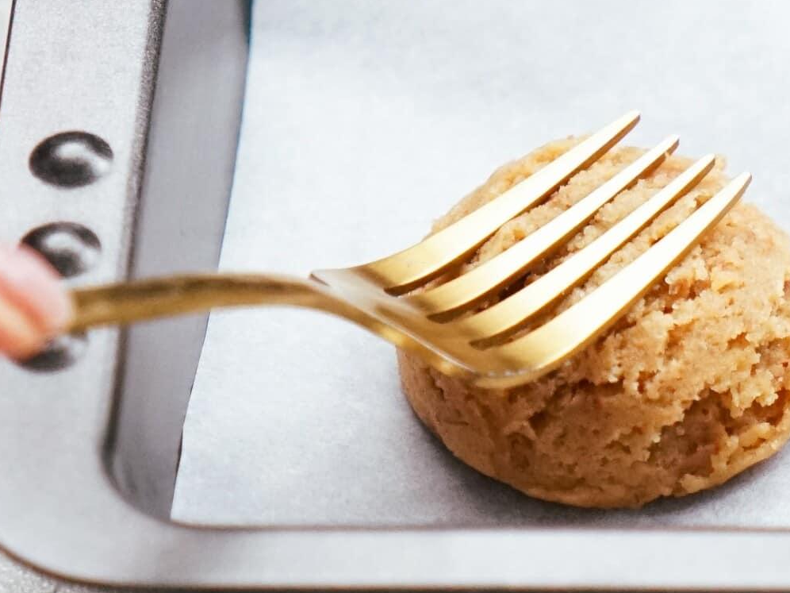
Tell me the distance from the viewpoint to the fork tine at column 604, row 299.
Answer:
16.1 inches.
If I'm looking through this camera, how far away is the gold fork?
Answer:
16.0 inches.
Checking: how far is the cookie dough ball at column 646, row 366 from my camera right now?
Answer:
16.4 inches.
